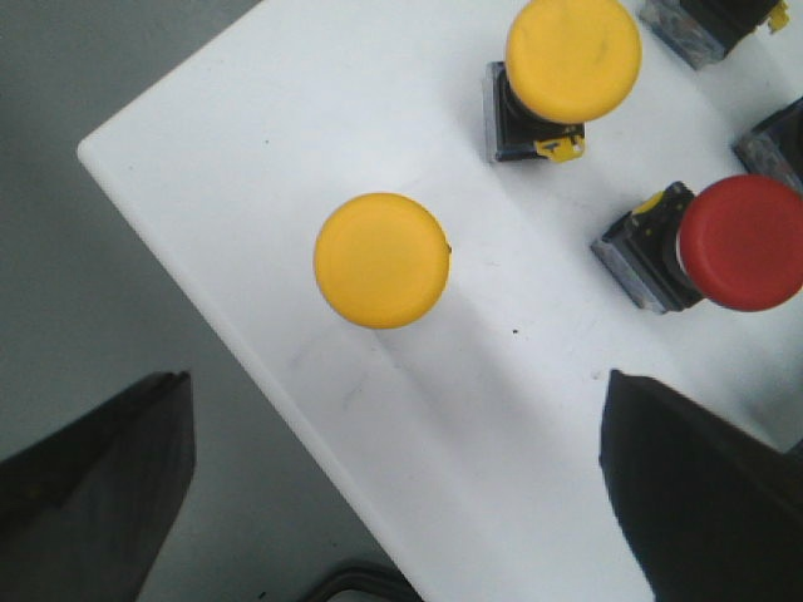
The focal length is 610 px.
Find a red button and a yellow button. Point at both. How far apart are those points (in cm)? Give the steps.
Red button: pixel (740, 243), depth ≈ 17.1 cm
Yellow button: pixel (383, 250), depth ≈ 16.8 cm
Difference in the image plane ≈ 9.8 cm
Depth difference = 17.1 - 16.8 = 0.3 cm
Straight-line distance = √(difference in the image plane² + depth difference²) = √(9.8² + 0.3²) = 9.8 cm
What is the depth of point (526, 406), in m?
0.242
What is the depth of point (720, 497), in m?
0.075
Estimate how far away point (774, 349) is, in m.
0.244
